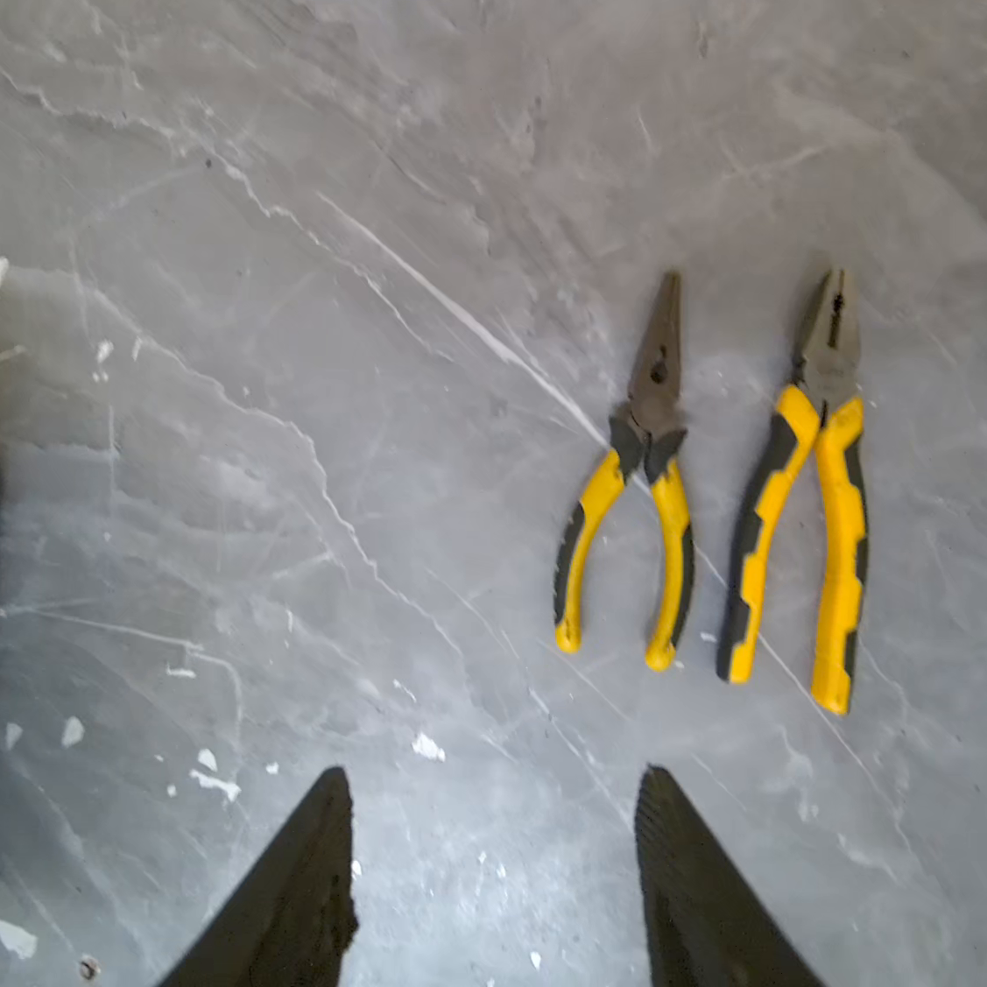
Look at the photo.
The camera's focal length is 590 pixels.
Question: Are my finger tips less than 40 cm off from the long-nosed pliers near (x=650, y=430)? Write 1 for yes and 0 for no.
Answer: 1

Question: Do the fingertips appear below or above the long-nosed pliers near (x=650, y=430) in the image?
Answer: below

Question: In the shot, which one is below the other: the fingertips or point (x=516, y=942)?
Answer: point (x=516, y=942)

